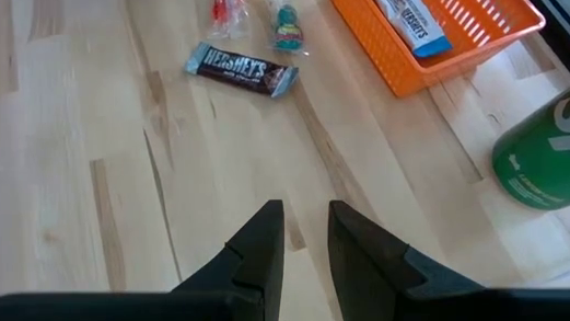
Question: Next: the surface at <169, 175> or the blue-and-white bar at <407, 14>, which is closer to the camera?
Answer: the surface at <169, 175>

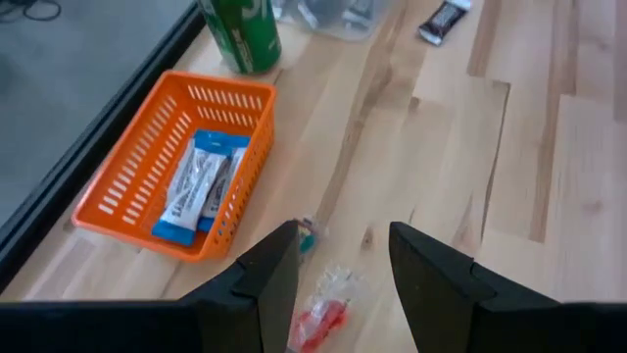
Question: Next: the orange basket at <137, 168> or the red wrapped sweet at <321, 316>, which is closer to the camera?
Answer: the red wrapped sweet

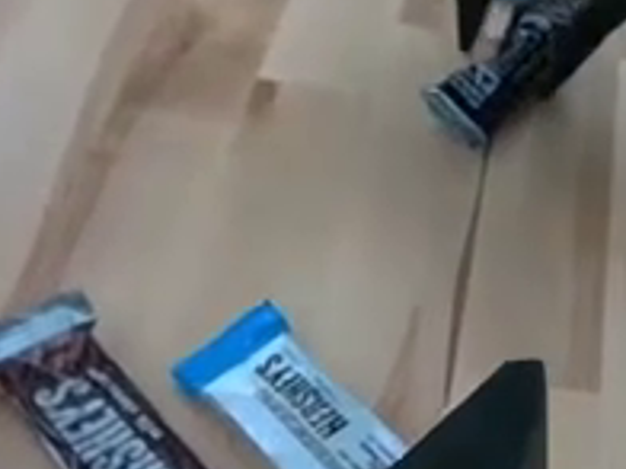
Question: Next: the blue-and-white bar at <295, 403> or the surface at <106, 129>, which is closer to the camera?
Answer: the blue-and-white bar at <295, 403>

